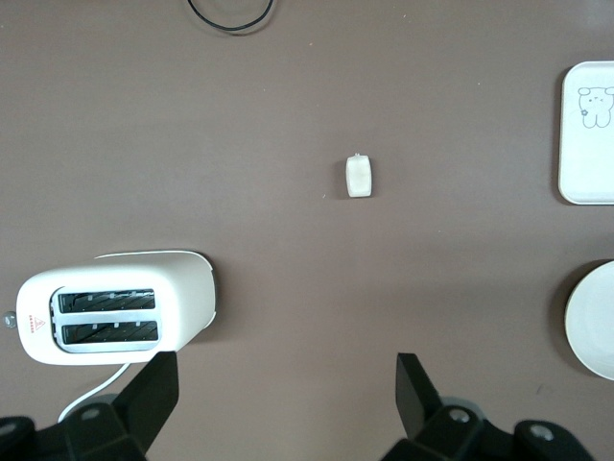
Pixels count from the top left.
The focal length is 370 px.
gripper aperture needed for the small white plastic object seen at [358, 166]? approximately 36 millimeters
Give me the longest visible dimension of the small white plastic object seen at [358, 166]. approximately 65 millimeters
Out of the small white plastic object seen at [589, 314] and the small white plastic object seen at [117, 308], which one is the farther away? the small white plastic object seen at [589, 314]
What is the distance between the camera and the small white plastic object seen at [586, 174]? approximately 588 millimeters
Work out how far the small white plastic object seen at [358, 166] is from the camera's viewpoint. approximately 556 millimeters
